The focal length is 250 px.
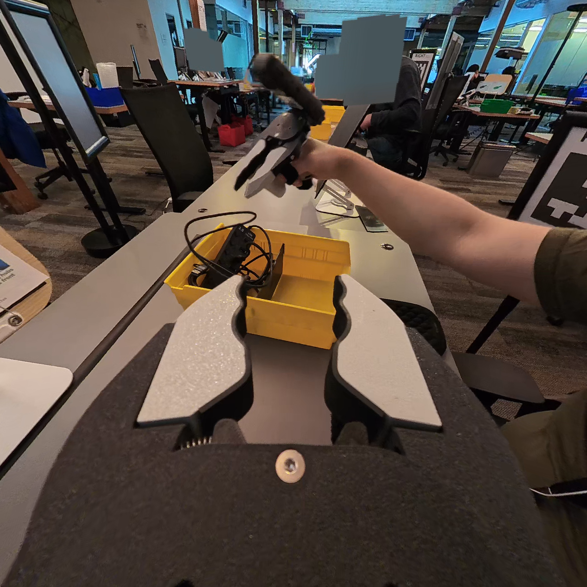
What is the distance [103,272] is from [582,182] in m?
1.080

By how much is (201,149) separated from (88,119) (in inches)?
29.82

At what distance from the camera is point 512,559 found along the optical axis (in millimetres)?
40

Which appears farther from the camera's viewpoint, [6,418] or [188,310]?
[6,418]

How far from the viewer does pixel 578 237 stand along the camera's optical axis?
29.4cm

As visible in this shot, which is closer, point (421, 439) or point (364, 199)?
point (421, 439)

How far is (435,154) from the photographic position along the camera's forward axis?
4285 millimetres

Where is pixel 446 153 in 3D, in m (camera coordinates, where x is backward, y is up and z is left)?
(-4.097, 2.327, -2.540)

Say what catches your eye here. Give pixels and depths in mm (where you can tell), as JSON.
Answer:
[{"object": "yellow bin", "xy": [304, 312], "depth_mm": 364}, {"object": "black USB hub", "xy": [233, 251], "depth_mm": 486}, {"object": "grey table", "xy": [105, 295], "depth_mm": 503}, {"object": "black divider", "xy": [276, 273]}]

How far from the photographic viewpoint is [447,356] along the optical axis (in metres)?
0.427

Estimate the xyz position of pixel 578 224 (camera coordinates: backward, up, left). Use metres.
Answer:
(-0.562, 0.157, -0.650)

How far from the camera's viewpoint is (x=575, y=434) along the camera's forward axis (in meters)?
0.309

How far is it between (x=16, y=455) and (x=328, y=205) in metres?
0.982

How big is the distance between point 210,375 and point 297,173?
39.7cm

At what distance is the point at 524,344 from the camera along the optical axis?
1346mm

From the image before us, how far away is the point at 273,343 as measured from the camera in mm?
434

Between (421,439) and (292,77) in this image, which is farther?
(292,77)

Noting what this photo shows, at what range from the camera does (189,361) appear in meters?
0.076
